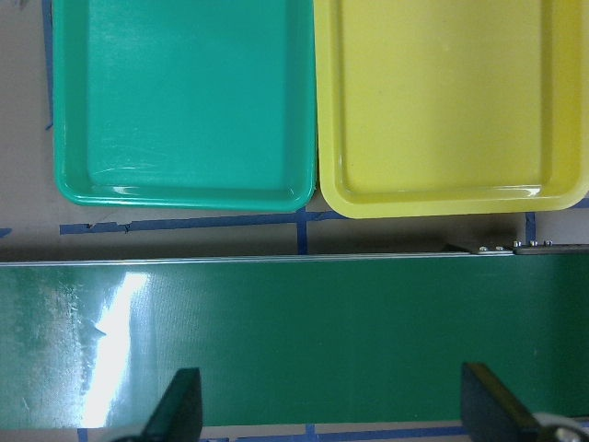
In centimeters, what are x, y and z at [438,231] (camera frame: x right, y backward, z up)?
(14.6, -44.1, -1.1)

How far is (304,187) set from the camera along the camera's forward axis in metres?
0.412

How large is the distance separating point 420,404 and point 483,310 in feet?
0.331

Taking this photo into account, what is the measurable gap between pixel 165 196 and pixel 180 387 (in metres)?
0.310

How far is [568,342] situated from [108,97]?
490 mm

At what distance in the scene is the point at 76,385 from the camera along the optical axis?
0.381 m

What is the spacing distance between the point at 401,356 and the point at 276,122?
0.251 meters

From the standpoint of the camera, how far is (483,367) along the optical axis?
13.8 centimetres

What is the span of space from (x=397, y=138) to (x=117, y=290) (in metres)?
0.301

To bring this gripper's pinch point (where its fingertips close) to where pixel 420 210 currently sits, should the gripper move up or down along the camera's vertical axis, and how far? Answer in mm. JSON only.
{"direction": "up", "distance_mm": 68}

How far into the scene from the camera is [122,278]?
0.374m

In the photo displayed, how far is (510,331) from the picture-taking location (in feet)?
1.237

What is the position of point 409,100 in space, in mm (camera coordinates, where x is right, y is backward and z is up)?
(114, -428, 120)

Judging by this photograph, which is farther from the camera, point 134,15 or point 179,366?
point 134,15

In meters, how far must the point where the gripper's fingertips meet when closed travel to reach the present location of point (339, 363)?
0.231

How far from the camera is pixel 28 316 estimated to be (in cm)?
37.6

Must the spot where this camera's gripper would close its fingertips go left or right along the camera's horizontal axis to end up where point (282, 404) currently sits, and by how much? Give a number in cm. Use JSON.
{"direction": "left", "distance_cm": 2.5}

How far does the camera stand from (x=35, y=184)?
436 millimetres

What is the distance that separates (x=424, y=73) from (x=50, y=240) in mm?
417

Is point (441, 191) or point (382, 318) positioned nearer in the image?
point (382, 318)

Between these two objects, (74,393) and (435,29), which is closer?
(74,393)

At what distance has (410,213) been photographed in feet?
1.339

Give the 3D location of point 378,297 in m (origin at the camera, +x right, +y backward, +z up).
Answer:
(0.072, -0.375, -0.067)

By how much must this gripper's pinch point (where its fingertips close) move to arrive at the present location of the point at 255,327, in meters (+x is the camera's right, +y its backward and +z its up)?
(-0.048, -0.217, -0.036)

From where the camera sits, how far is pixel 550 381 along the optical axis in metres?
0.380
